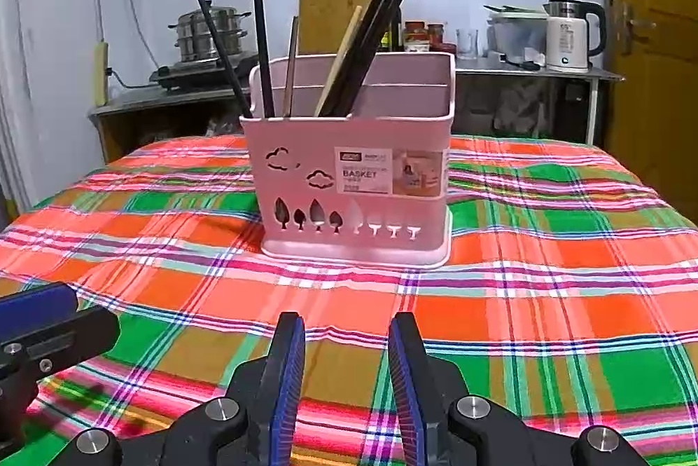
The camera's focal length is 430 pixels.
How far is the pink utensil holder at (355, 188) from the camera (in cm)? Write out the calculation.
Real size ≈ 13.8 cm
Opposite edges: (250, 160), (447, 160)
Size in pixels = 447 - 250 = 197 px
Distance from the camera = focal length · real size / size in pixels = 430 · 13.8 / 197 = 30.1 cm
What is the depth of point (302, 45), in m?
1.642
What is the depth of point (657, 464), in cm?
13.2
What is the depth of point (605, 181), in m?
0.404
